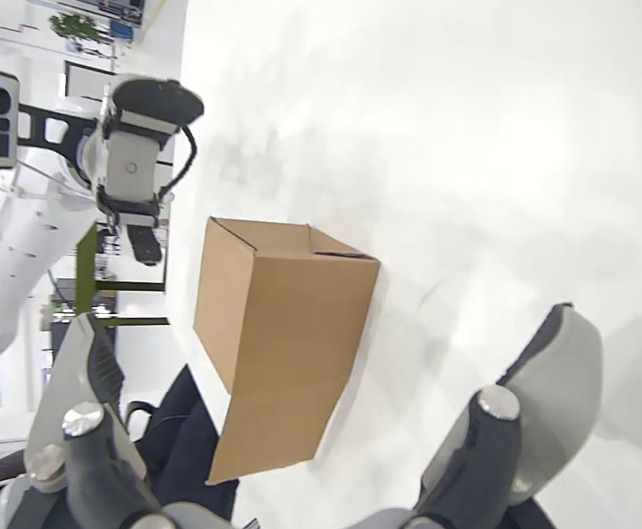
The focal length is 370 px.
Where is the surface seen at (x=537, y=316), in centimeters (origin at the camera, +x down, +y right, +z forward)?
(1.9, 8.2, 14.0)

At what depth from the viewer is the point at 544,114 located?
0.461 feet

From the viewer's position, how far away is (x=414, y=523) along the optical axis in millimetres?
55

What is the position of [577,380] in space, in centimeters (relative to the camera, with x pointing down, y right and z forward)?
(2.4, 5.4, 7.6)

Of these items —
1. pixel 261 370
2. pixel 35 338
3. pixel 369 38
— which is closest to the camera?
pixel 261 370

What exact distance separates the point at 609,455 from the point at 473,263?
8.6 centimetres

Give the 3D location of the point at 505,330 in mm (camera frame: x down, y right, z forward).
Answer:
(27, 75, 151)

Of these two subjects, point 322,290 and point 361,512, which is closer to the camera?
point 322,290

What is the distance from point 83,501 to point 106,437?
0.047 ft

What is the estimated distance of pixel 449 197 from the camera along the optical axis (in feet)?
0.584

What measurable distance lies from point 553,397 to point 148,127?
30.0 centimetres

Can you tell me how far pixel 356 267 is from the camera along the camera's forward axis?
0.688 ft

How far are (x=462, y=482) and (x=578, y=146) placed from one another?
124 mm

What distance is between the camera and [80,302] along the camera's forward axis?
992mm

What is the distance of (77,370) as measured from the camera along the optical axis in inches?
3.44

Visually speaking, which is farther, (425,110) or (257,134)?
(257,134)

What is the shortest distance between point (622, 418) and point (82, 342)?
16.7 centimetres

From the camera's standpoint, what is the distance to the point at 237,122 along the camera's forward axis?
0.428m

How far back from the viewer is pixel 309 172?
0.289m

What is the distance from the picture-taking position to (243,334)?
18.7 centimetres

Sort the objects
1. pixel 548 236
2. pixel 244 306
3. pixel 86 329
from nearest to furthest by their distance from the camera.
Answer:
1. pixel 86 329
2. pixel 548 236
3. pixel 244 306

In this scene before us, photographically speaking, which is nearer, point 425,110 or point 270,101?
point 425,110

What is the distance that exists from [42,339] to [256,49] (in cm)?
626.2
